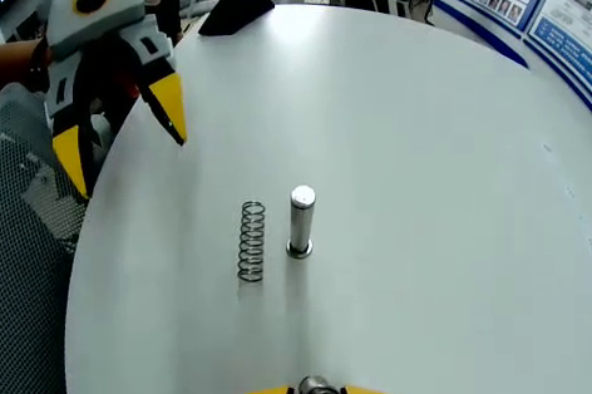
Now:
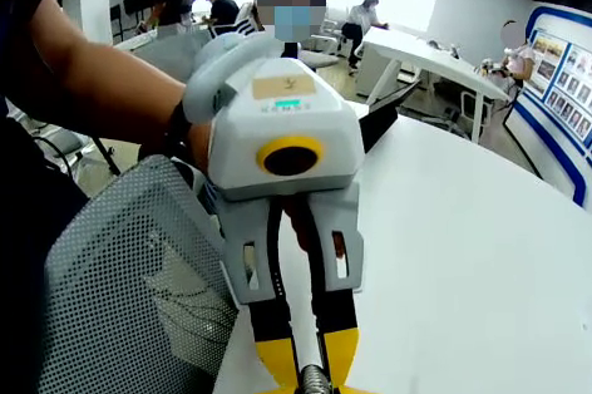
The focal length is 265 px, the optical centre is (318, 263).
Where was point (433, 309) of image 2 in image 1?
[308, 117]
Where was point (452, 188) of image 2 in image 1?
[333, 35]
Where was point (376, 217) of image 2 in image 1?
[237, 67]
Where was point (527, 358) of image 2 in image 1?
[473, 163]
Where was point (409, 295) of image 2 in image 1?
[273, 111]
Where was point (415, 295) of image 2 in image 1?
[282, 110]
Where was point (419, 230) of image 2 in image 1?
[288, 64]
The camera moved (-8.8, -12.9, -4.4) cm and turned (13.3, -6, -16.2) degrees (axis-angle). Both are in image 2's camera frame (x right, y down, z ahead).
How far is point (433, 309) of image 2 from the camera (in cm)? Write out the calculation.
Same point in image 1: (308, 117)
Lens distortion: too large to triangulate
Depth by eye ≈ 28.5 cm
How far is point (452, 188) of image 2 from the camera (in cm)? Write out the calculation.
Same point in image 1: (333, 35)
Lens distortion: too large to triangulate
Depth by eye ≈ 41.8 cm
